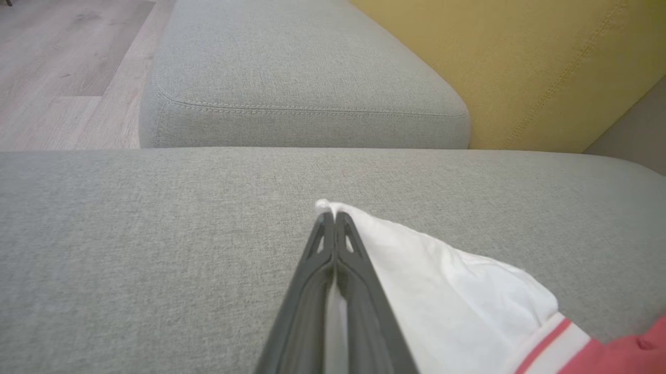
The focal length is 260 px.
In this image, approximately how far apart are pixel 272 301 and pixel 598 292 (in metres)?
0.215

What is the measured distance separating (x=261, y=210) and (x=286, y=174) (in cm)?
4.2

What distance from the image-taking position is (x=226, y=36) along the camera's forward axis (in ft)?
1.308

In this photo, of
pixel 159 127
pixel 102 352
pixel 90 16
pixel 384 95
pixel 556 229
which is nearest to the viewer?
pixel 102 352

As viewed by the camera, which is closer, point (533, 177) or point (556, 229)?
point (556, 229)

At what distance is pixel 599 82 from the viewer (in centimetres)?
40.1

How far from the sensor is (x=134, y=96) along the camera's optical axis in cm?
83.3

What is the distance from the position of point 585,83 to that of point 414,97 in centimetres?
28.5

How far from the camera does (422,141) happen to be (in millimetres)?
435

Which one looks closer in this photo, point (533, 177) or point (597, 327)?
point (597, 327)

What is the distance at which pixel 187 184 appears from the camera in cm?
17.0

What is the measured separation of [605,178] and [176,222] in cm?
46.3

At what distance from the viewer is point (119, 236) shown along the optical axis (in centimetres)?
13.4

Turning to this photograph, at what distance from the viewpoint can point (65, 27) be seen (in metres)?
1.071

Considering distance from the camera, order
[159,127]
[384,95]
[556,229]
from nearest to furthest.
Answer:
1. [556,229]
2. [159,127]
3. [384,95]

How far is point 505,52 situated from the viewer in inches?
17.97

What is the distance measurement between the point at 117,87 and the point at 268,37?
78.3 centimetres

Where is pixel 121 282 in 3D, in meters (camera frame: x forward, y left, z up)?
(0.117, 0.101, -0.040)

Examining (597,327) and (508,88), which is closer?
(597,327)

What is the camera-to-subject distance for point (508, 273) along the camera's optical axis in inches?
5.53

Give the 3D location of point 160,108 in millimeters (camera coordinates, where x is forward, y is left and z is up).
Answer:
(312, 216, 113)

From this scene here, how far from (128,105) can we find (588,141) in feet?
4.184

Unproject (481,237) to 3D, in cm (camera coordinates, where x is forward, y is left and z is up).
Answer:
(18.0, -10.6, -2.8)
